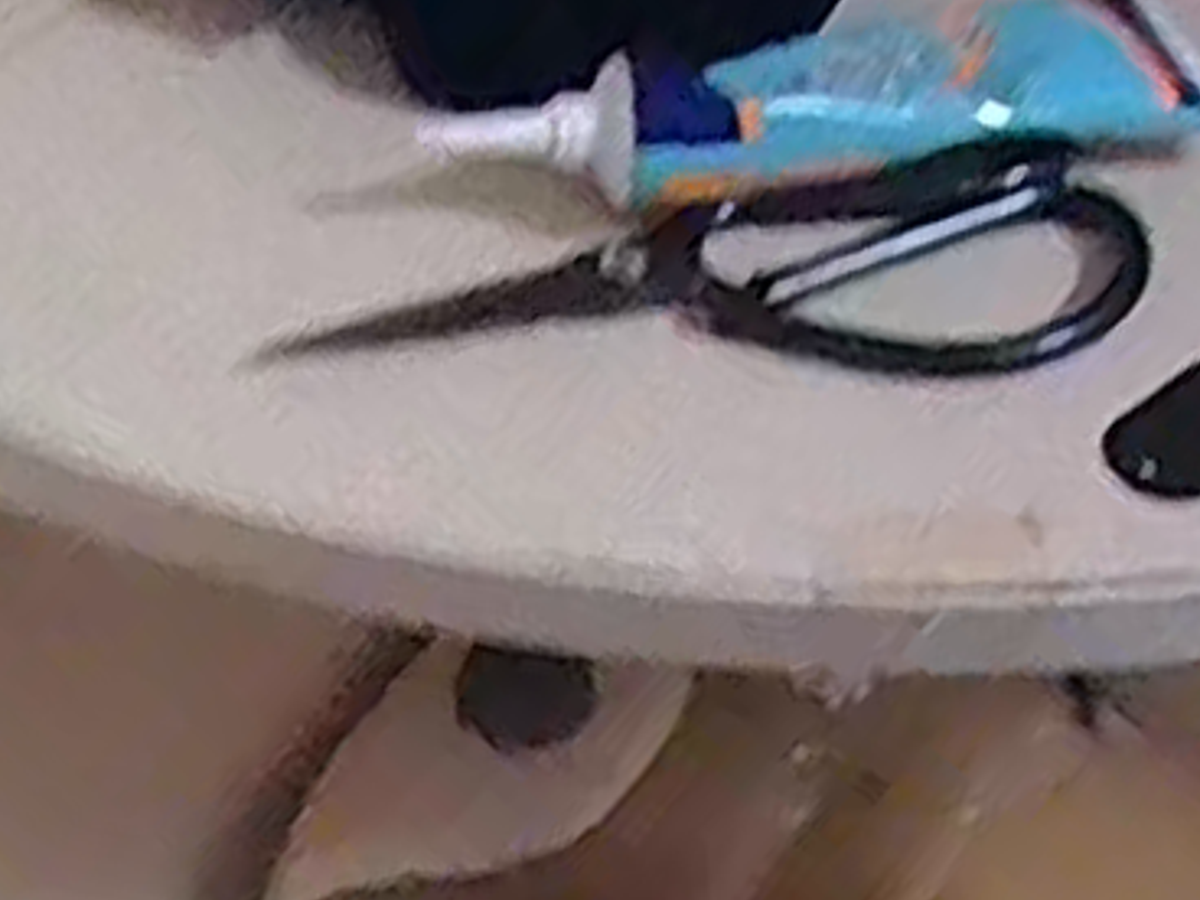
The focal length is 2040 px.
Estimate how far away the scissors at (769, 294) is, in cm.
43.9
